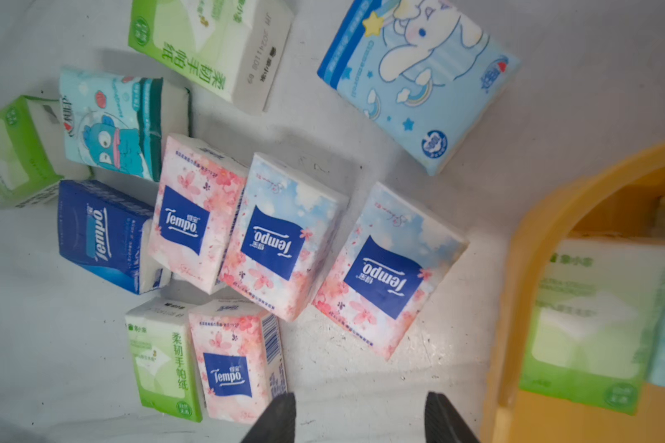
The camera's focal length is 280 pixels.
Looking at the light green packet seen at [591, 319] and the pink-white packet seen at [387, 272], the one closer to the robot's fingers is the pink-white packet.
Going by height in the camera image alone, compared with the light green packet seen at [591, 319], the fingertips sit lower.
